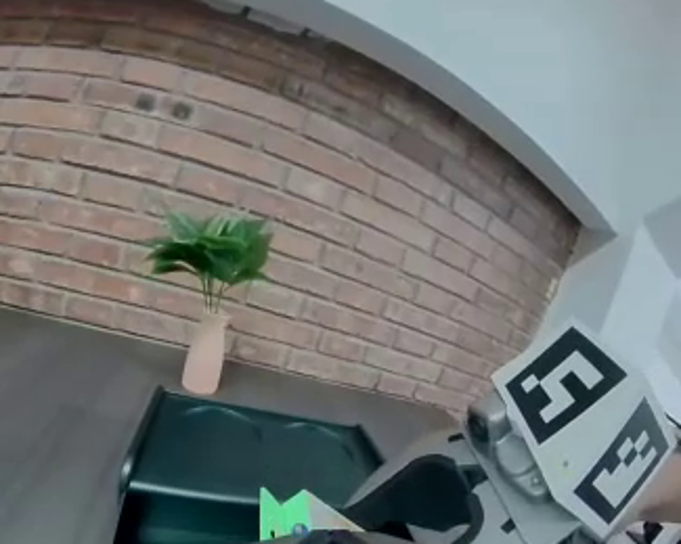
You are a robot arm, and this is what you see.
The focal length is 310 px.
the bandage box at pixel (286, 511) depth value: 0.149 m.
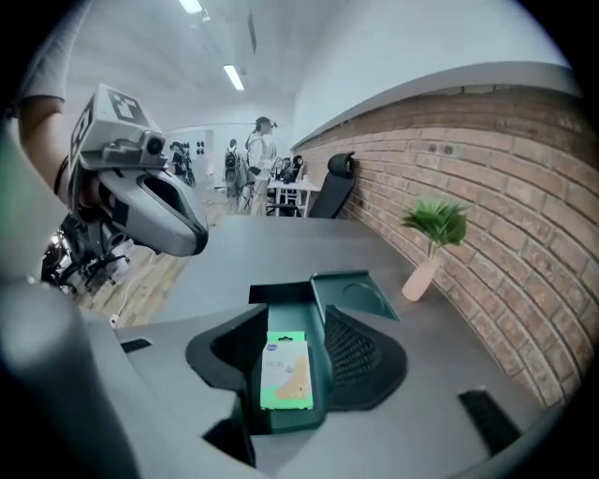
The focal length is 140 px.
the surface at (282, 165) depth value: 1.886 m.
